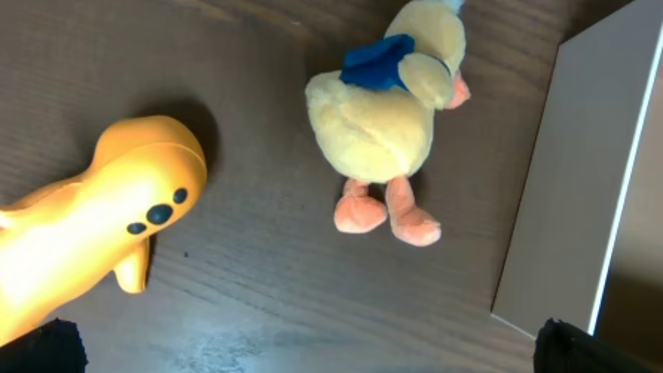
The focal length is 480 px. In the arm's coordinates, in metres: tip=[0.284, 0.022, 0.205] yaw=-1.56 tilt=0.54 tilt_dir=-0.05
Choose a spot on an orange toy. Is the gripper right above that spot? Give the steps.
Orange toy: pixel (70, 235)
Where the gripper would land: (288, 258)
Error right in the picture ≈ -0.112 m
Error up in the picture ≈ 0.015 m
Picture right, in the arm's axes = (cos(yaw), sin(yaw)) = (cos(-1.56), sin(-1.56)) = (0.011, -1.000)
Picture up, in the arm's axes = (-sin(yaw), cos(yaw)) = (1.000, 0.011)
Move = error right × picture right + error up × picture up = -0.112 × (0.011, -1.000) + 0.015 × (1.000, 0.011) = (0.014, 0.112) m
New position = tip + move = (0.284, 0.022) + (0.014, 0.112) = (0.298, 0.134) m
Length of the move = √(0.014² + 0.112²) = 0.113 m
Lined up (within 0.02 m)? 0.113 ≥ 0.02, so no
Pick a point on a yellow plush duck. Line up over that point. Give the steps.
Yellow plush duck: pixel (375, 101)
Where the gripper would land: (288, 258)
Error right in the picture ≈ 0.044 m
Error up in the picture ≈ 0.089 m
Picture right, in the arm's axes = (cos(yaw), sin(yaw)) = (cos(-1.56), sin(-1.56)) = (0.011, -1.000)
Picture up, in the arm's axes = (-sin(yaw), cos(yaw)) = (1.000, 0.011)
Move = error right × picture right + error up × picture up = 0.044 × (0.011, -1.000) + 0.089 × (1.000, 0.011) = (0.089, -0.043) m
New position = tip + move = (0.284, 0.022) + (0.089, -0.043) = (0.373, -0.021) m
Length of the move = √(0.089² + (-0.043)²) = 0.099 m
Lined up before the move (within 0.02 m)? 0.099 ≥ 0.02, so no
